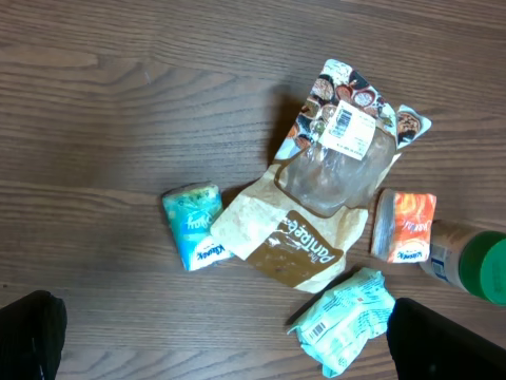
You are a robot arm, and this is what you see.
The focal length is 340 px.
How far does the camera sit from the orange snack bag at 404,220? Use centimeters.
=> 35.1 centimeters.
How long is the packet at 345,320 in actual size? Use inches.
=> 4.3 inches.
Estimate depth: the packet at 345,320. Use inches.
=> 14.2 inches.
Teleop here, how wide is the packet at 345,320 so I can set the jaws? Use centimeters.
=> 7.1 centimeters.
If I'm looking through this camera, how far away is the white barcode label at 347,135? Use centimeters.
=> 29.7 centimeters.
